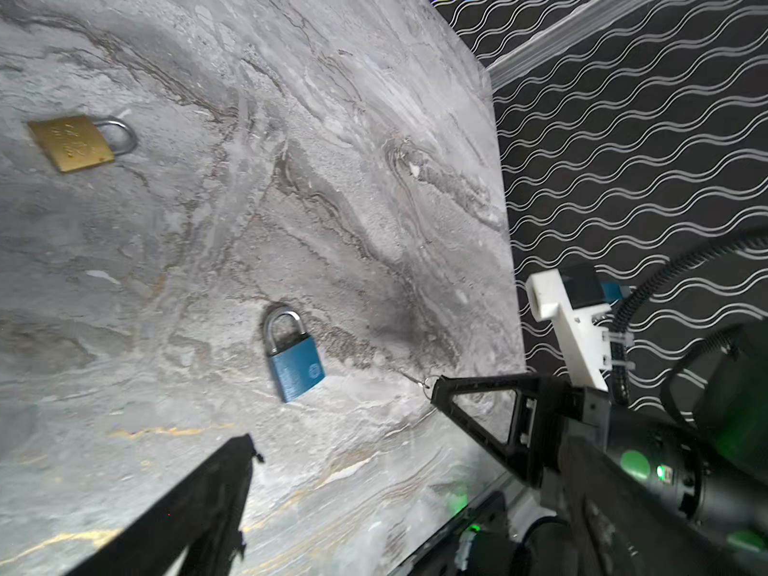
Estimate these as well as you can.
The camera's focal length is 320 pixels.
If the brass padlock at (72, 140) is handed over to where the blue padlock at (296, 365) sits, which way does it travel in the image, right or left?

right

From the camera's view, a person staring at the brass padlock at (72, 140) hears 'look at the blue padlock at (296, 365)'. Which way do they turn, right or left?

right

